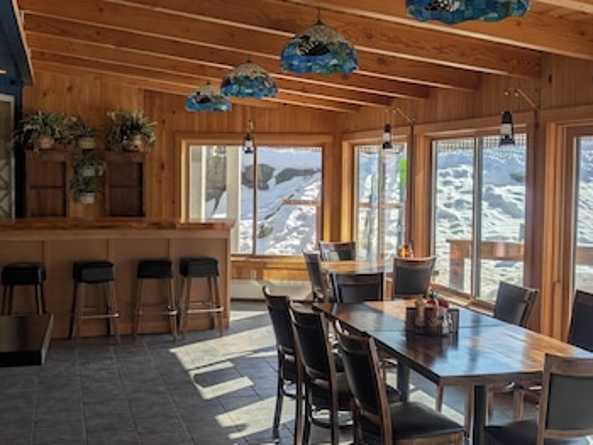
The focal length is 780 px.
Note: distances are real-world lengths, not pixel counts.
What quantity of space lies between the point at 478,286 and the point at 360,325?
2.74 metres

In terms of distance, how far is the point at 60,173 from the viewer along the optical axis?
9.58 metres

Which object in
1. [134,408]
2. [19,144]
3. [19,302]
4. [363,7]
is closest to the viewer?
[363,7]

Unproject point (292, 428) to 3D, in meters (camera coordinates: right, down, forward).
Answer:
(-0.03, 1.27, 4.84)

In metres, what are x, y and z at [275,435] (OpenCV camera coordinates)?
(-0.12, 1.26, 4.65)

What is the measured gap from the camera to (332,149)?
9.98 m

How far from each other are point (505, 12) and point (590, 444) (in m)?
1.95

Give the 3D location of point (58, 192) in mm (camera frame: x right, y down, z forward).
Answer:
(-2898, -373, 9589)

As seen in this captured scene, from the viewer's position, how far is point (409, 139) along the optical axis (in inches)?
305

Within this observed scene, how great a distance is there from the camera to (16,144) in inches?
371

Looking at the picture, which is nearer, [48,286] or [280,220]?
[48,286]

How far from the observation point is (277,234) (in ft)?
33.7

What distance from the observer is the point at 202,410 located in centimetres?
522

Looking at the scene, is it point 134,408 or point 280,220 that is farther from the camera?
point 280,220

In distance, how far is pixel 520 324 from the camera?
468cm

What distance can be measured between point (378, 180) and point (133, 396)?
4.47 metres

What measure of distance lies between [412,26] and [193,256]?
3.39 meters

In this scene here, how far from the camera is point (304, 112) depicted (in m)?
9.98

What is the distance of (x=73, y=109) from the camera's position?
31.6ft

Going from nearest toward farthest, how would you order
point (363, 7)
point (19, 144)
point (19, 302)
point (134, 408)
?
1. point (363, 7)
2. point (134, 408)
3. point (19, 302)
4. point (19, 144)

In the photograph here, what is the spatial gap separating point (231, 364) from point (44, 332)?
389 cm

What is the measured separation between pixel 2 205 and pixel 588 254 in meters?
6.85
